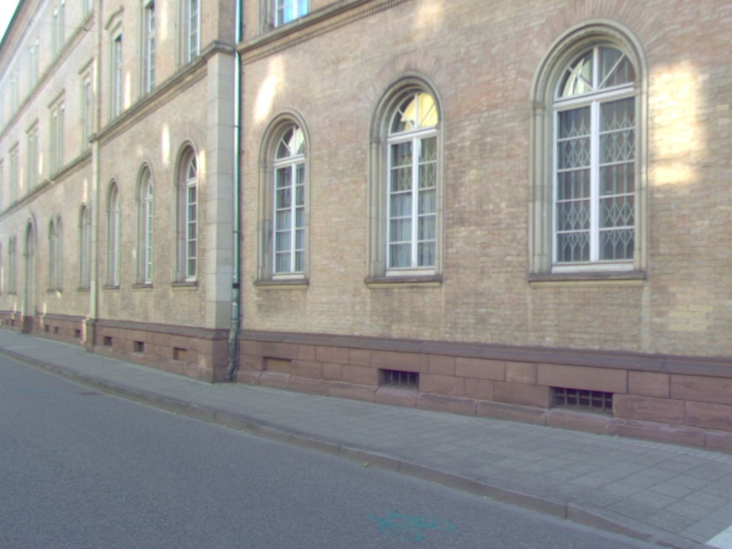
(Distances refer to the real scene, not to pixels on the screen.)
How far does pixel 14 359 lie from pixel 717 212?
65.2 feet

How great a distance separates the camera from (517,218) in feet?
27.5

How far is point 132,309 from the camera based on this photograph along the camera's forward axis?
17633 mm

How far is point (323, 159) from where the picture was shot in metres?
11.3

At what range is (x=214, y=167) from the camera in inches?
515

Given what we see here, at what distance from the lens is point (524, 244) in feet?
27.2

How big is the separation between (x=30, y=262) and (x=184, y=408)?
2614cm

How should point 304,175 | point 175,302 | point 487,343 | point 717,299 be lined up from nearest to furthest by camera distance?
point 717,299
point 487,343
point 304,175
point 175,302

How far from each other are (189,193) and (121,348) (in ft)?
16.7

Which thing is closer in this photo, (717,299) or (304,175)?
(717,299)

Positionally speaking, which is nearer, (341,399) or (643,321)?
(643,321)

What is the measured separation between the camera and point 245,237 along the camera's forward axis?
12893mm

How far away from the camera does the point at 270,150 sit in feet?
41.6

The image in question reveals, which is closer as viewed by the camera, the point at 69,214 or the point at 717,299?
the point at 717,299

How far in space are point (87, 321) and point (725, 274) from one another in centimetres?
2045

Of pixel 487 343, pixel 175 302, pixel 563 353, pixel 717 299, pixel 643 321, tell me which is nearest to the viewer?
pixel 717 299

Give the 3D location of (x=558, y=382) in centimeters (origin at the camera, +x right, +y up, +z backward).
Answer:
(220, -120, -772)

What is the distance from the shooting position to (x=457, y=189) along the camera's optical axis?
9.13 meters

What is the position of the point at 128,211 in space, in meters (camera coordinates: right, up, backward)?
(-5.78, 1.50, -18.25)

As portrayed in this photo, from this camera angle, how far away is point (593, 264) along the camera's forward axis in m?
7.76

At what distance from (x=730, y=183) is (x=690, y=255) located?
793 millimetres

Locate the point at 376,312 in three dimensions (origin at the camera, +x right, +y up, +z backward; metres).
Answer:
(0.17, -0.54, -10.26)

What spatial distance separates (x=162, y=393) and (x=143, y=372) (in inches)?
136
